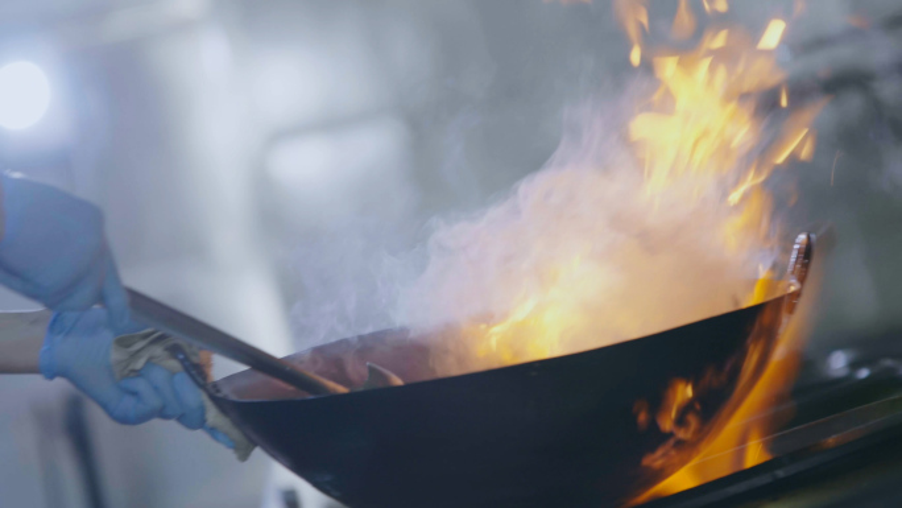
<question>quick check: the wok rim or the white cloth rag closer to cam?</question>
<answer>The nearer one is the wok rim.</answer>
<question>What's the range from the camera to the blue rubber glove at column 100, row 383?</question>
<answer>Estimated at 634 mm.</answer>
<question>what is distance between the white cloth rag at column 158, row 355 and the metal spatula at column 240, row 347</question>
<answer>The distance is about 139 mm.</answer>
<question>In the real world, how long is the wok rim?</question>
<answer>I'd say 413 mm.</answer>
